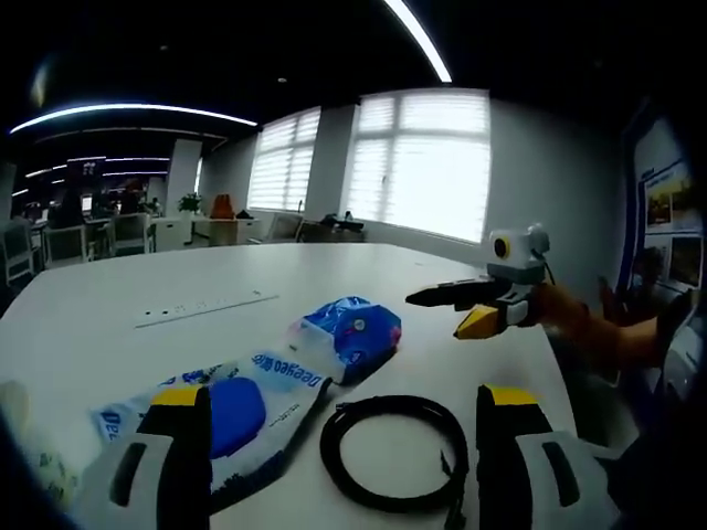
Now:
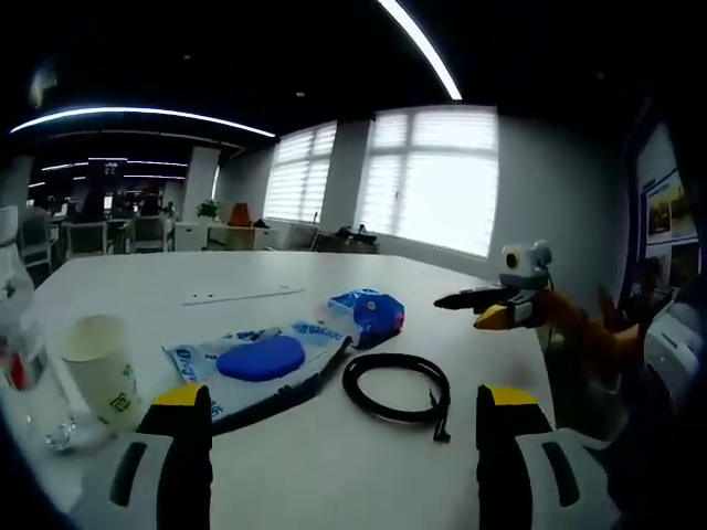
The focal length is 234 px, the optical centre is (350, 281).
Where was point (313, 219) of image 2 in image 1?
[297, 207]
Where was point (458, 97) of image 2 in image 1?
[449, 80]
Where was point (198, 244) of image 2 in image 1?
[179, 240]
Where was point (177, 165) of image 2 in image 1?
[159, 159]
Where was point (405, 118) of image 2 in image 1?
[392, 101]
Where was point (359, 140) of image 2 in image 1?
[344, 125]
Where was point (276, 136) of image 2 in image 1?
[259, 124]
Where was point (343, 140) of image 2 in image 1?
[327, 126]
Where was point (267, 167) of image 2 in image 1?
[250, 156]
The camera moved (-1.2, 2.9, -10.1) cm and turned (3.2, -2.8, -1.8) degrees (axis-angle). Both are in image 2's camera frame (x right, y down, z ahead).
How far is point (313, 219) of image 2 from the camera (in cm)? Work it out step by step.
Match in image 1: (297, 207)
Lens distortion: small
Corrected for the turn = (297, 207) rotated by (-3.2, 2.8, 1.8) degrees = (312, 220)
Disparity in x = 312 − 313 = -1 px, too small to triangulate
Depth by eye ≈ 361.8 cm
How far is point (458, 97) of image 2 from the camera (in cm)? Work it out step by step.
Match in image 1: (449, 80)
Lens distortion: too large to triangulate
Depth by eye ≈ 169.1 cm
